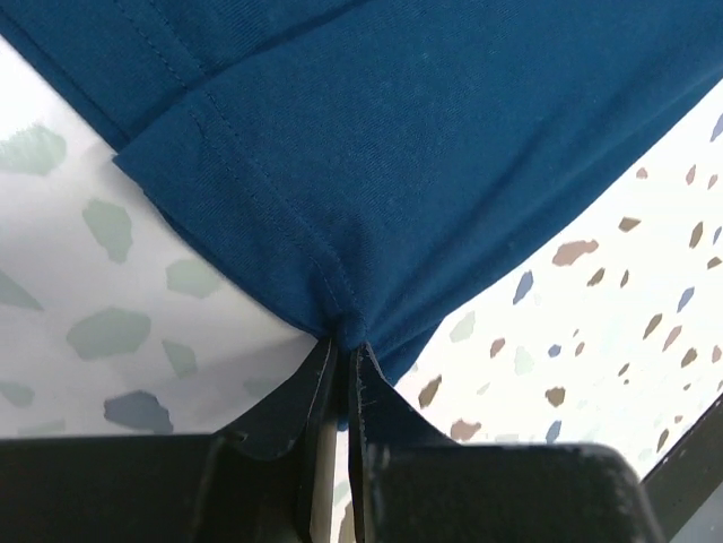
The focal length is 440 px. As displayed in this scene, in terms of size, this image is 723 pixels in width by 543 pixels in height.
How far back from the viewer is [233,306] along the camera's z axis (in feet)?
0.44

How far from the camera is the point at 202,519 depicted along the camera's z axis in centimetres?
3.1

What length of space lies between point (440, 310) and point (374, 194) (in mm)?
54

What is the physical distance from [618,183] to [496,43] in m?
0.10

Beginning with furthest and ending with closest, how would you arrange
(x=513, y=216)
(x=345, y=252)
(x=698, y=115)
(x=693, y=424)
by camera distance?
(x=693, y=424) → (x=698, y=115) → (x=513, y=216) → (x=345, y=252)

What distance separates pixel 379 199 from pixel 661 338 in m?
0.23

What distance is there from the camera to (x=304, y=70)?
0.12 m

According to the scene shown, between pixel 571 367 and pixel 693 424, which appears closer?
pixel 571 367

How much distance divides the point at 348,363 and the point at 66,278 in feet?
0.25

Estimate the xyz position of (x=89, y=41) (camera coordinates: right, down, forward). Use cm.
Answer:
(-6.3, -5.2, 9.8)

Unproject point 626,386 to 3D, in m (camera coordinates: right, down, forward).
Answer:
(0.160, 0.069, 0.271)

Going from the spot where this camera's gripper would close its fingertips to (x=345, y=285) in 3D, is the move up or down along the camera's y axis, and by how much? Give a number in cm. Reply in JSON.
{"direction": "up", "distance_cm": 2.1}

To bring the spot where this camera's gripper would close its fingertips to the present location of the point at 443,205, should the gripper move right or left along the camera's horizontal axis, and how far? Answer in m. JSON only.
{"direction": "right", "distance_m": 0.035}

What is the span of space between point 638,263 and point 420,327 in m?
0.14

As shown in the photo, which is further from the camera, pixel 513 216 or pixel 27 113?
pixel 513 216

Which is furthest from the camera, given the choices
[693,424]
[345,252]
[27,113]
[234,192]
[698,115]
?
[693,424]

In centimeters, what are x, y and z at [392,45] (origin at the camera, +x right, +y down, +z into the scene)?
(0.7, -6.9, 13.1)

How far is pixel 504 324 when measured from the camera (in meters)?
0.20

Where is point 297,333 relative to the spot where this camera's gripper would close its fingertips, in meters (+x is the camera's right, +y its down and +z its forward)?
(-0.016, -0.005, -0.001)

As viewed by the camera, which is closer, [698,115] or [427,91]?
[427,91]

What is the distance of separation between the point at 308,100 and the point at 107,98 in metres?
0.05

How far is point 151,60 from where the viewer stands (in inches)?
4.13

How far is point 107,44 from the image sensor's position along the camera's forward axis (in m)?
0.10

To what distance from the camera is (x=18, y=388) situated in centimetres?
11.3

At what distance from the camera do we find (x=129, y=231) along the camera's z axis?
0.11 meters

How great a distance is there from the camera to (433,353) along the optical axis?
18.1cm

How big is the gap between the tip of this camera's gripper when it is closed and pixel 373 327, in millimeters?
14
